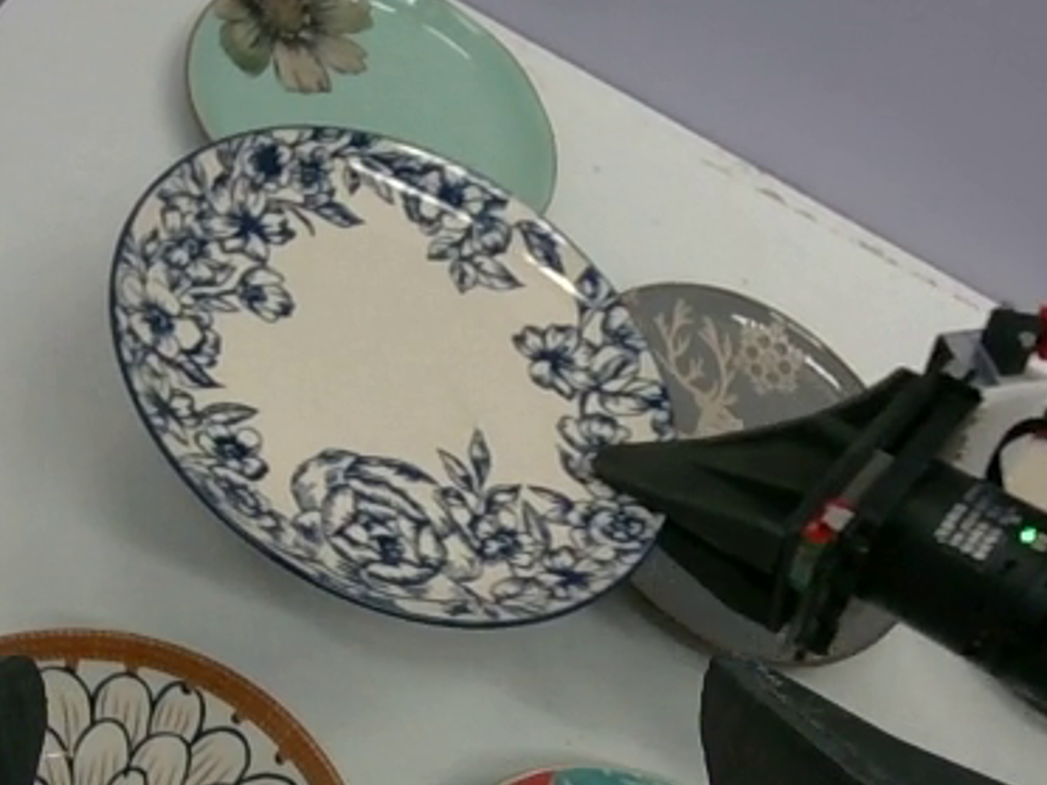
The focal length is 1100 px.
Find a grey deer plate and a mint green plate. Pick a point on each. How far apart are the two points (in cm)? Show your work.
Grey deer plate: at (730, 347), depth ~ 58.5 cm
Mint green plate: at (375, 52), depth ~ 58.6 cm
Difference in the image plane ~ 24.7 cm
Depth difference = 58.6 - 58.5 = 0.1 cm
Total distance = sqrt(difference in the image plane**2 + depth difference**2) = sqrt(24.7**2 + 0.1**2) = 24.7 cm
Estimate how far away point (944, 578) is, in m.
0.343
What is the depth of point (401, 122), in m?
0.572
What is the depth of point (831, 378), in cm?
59.5
